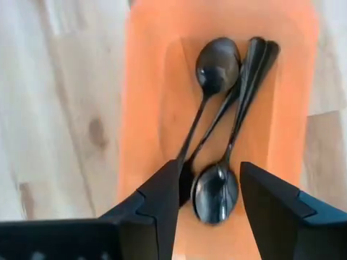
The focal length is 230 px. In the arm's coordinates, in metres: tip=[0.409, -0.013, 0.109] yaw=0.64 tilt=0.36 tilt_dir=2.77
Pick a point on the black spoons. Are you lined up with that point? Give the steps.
Black spoons: pixel (238, 116)
Spot straight below the gripper: (228, 142)
Offset right in the image ≈ 0.009 m
Offset up in the image ≈ 0.024 m
Image right, in the arm's axes = (cos(yaw), sin(yaw)) = (cos(0.64), sin(0.64)) = (0.802, 0.597)
Image up, in the arm's axes = (-sin(yaw), cos(yaw)) = (-0.597, 0.802)
Move = offset right × image right + offset up × image up = 0.009 × (0.802, 0.597) + 0.024 × (-0.597, 0.802) = (-0.007, 0.025) m
Target = tip + move = (0.409, -0.013) + (-0.007, 0.025) = (0.402, 0.012) m
Distance to move = √((-0.007)² + 0.025²) = 0.026 m
Lined up (within 0.02 m)? 0.026 ≥ 0.02, so no
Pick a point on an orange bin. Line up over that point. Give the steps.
Orange bin: pixel (146, 108)
Spot straight below the gripper: (228, 142)
Offset right in the image ≈ -0.081 m
Offset up in the image ≈ 0.033 m
Image right, in the arm's axes = (cos(yaw), sin(yaw)) = (cos(0.64), sin(0.64)) = (0.802, 0.597)
Image up, in the arm's axes = (-sin(yaw), cos(yaw)) = (-0.597, 0.802)
Move = offset right × image right + offset up × image up = -0.081 × (0.802, 0.597) + 0.033 × (-0.597, 0.802) = (-0.085, -0.022) m
Target = tip + move = (0.409, -0.013) + (-0.085, -0.022) = (0.324, -0.035) m
Distance to move = √((-0.085)² + (-0.022)²) = 0.088 m
Lined up to begin with (within 0.02 m)? 0.088 ≥ 0.02, so no
